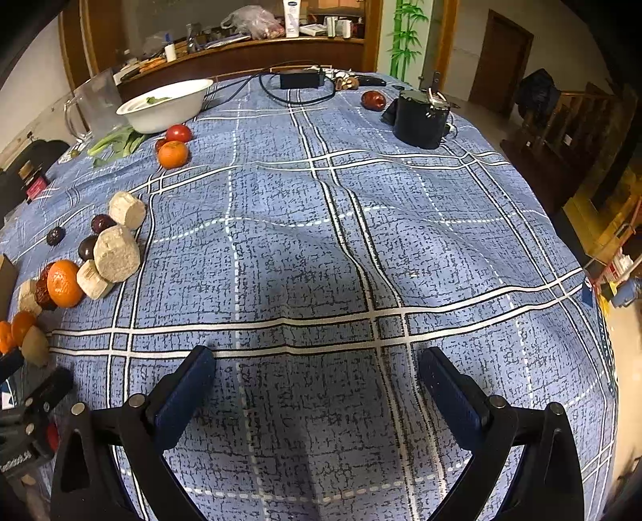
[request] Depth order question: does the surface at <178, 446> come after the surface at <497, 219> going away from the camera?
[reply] no
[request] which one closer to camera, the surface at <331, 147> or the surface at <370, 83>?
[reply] the surface at <331, 147>
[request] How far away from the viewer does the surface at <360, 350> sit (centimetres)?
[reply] approx. 11.2 cm
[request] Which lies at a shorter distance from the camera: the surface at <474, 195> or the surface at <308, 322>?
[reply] the surface at <308, 322>
